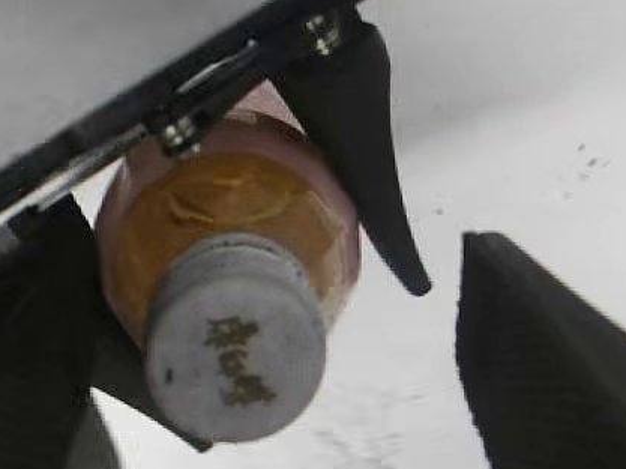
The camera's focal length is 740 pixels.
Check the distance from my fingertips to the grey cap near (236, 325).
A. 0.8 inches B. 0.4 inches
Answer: B. 0.4 inches
